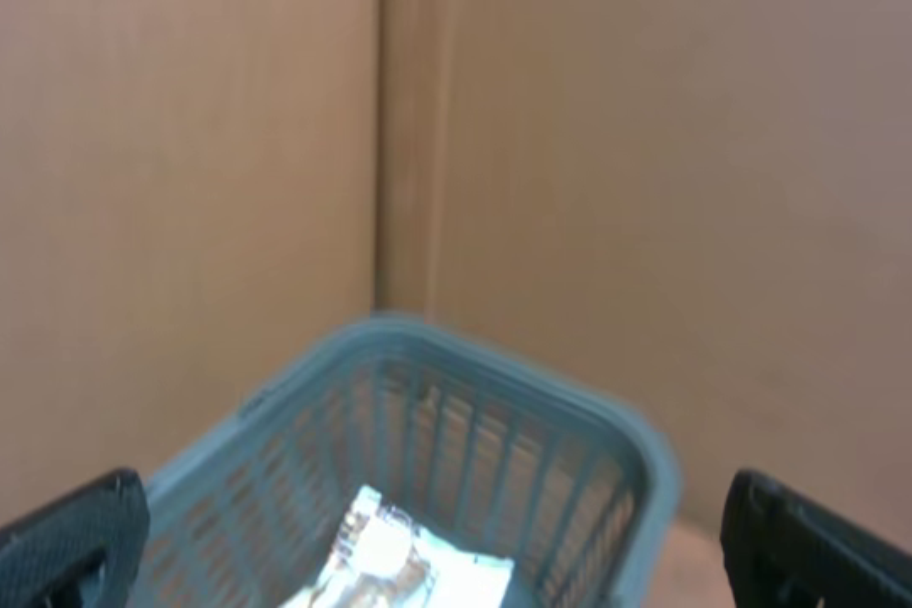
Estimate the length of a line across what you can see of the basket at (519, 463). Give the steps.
Physical size: about 34.9 cm
Opposite edges: (173, 461), (673, 461)
Size in pixels = 673 - 173 = 500 px
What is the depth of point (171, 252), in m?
0.481
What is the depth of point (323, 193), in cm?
63.6
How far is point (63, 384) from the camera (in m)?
0.431
